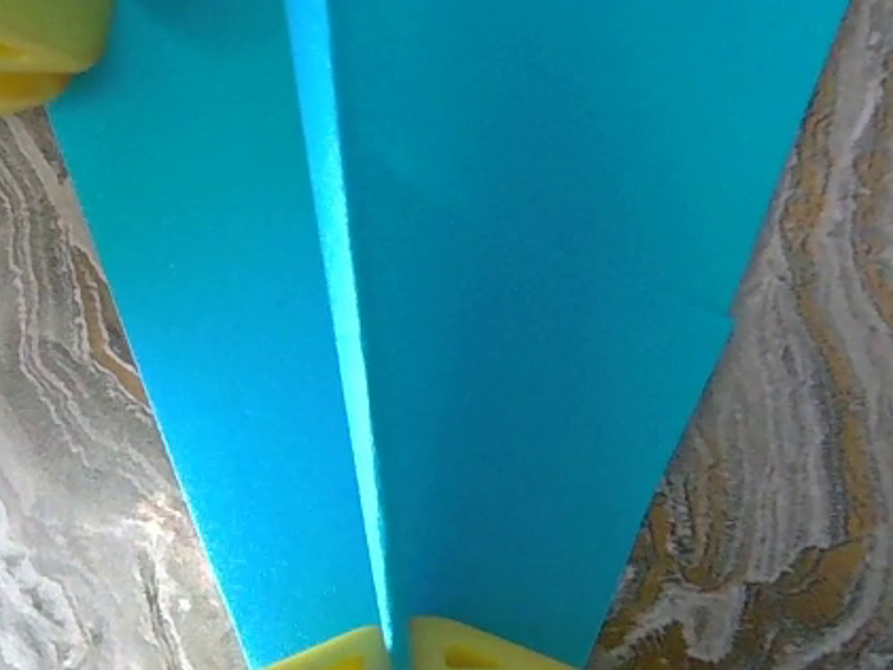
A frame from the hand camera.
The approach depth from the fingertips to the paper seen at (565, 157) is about 22 millimeters.
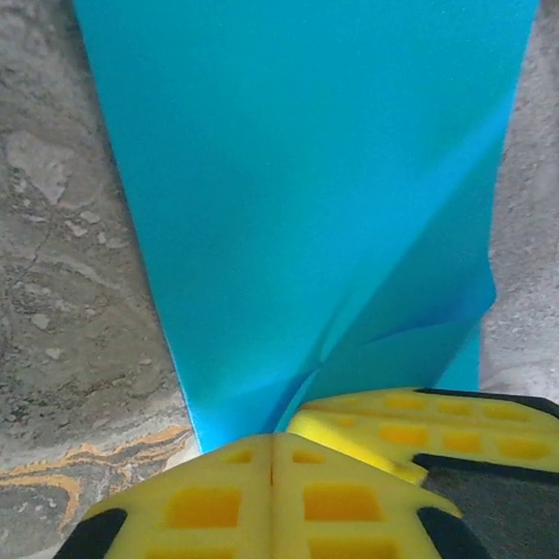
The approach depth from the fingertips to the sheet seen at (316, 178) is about 28 millimeters.
